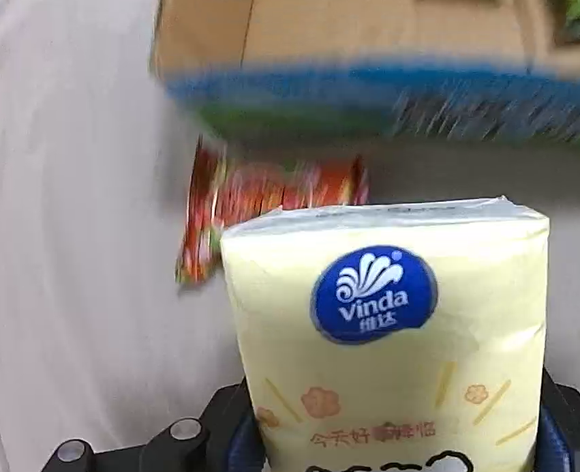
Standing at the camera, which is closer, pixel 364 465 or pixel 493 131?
pixel 364 465

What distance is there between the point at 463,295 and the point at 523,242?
0.01m

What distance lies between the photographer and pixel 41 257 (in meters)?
0.28

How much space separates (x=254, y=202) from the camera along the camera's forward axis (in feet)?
0.81

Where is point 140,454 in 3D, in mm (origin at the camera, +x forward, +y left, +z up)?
(71, 32, -42)

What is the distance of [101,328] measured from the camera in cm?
26.6

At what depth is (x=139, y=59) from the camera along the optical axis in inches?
11.53

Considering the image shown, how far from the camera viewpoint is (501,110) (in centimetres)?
18.8

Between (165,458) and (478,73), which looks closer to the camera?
(165,458)

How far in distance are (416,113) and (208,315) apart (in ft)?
0.55

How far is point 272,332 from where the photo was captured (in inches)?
2.98

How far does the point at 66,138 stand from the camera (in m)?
0.30

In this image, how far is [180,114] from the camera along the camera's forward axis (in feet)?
0.91

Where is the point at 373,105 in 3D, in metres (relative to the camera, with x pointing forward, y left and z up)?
(0.200, -0.040, 0.066)

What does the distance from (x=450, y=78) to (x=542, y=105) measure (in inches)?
2.28

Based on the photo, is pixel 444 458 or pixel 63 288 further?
pixel 63 288

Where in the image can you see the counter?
[18,216]
